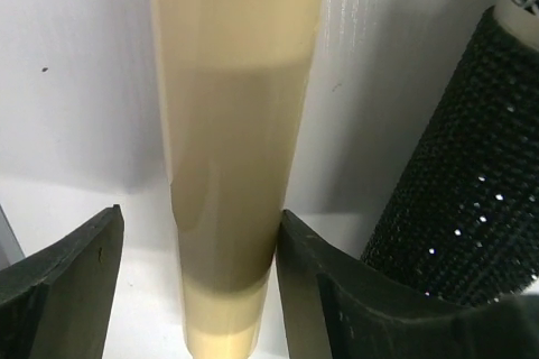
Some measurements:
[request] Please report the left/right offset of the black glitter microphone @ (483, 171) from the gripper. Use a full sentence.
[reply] The arm's lateral step to align the jaws with the black glitter microphone @ (483, 171) is 0.061 meters to the right.
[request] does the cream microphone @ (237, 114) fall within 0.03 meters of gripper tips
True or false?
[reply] False
